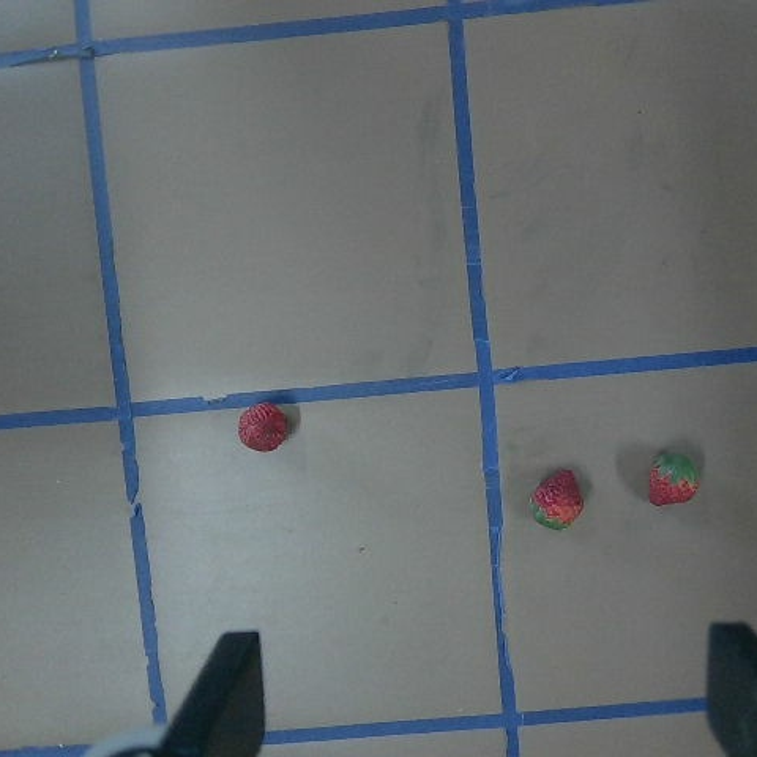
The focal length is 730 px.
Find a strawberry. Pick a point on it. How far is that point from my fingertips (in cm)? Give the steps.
Where the fingertips would meet: at (480, 644), depth ≈ 16.0 cm
Strawberry: at (672, 473), depth ≈ 46.8 cm
Ahead = object depth − fingertip depth = 46.8 − 16.0 = 30.8 cm
Right of the fingertips ≈ 14.6 cm
Down from the fingertips ≈ 0.1 cm
Distance = √(ahead² + right² + down²) = √(30.8² + 14.6² + 0.1²) = 34.1 cm
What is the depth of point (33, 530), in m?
0.50
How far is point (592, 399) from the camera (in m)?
0.49
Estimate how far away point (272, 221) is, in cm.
48.1
